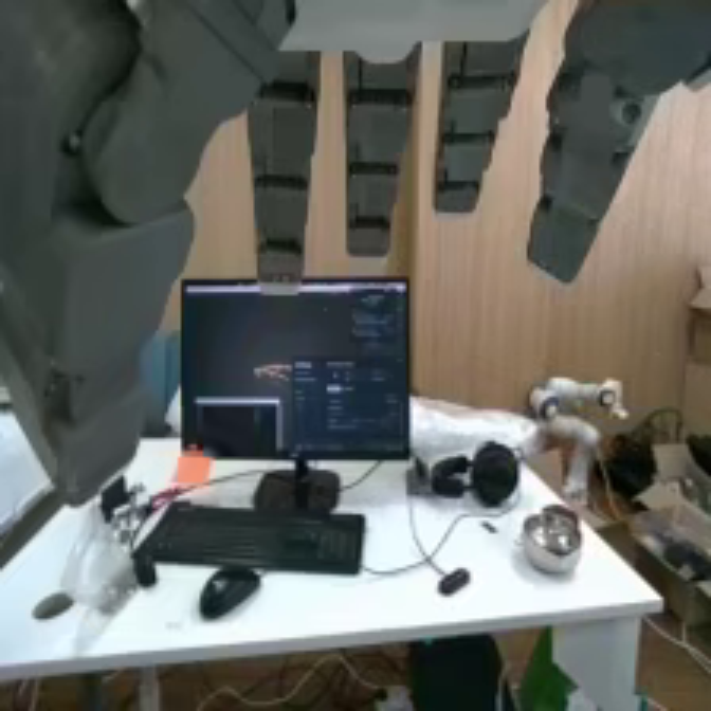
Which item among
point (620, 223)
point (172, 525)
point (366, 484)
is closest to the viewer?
point (172, 525)

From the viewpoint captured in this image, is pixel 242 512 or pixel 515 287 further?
pixel 515 287

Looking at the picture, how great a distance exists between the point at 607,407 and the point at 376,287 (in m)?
2.24

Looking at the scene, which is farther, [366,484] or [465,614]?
[366,484]

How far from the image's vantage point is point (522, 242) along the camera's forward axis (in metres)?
2.64

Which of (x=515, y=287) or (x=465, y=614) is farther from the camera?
(x=515, y=287)

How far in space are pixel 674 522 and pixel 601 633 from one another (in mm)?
1633

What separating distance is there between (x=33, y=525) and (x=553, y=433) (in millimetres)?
2535

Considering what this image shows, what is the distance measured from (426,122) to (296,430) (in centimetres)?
192.7

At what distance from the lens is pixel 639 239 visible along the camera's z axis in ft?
9.24

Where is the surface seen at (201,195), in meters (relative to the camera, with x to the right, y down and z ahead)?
(-0.926, -0.699, 2.532)

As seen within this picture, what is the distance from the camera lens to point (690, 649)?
1765mm

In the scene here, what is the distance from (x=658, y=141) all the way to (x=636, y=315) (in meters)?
0.84

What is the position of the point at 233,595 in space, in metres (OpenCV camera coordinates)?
(-0.213, 0.305, 0.726)

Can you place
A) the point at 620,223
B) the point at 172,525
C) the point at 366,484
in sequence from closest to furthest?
the point at 172,525 → the point at 366,484 → the point at 620,223

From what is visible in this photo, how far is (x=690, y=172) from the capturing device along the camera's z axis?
2799 mm

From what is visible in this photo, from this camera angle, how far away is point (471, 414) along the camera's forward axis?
1.21 metres

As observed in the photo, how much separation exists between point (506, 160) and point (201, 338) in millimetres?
2155

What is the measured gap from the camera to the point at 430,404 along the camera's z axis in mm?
1218

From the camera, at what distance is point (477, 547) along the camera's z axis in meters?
0.89

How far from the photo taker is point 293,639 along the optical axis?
2.229 ft

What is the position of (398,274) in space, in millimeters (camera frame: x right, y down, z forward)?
(239, -373, 2725)

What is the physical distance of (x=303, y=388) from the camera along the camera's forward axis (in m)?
1.03
